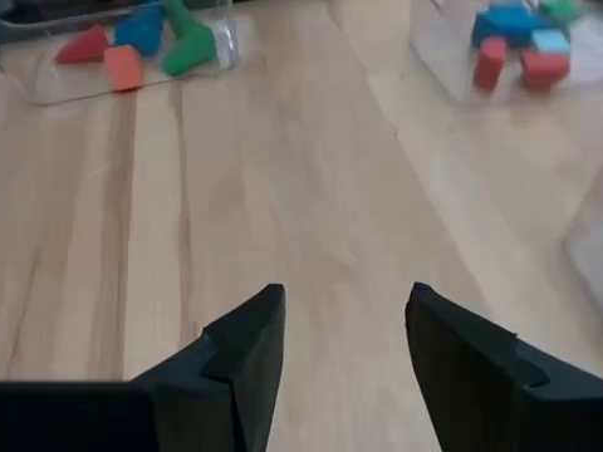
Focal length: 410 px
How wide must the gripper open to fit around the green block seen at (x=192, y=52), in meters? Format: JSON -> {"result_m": 0.035}
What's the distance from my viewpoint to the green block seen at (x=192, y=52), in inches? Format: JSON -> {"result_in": 17.2}
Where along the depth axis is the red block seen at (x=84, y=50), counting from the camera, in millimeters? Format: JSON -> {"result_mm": 411}
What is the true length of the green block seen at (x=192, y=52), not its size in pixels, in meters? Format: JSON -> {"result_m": 0.058}
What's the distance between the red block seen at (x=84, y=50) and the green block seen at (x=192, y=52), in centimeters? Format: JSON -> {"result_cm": 10.6}
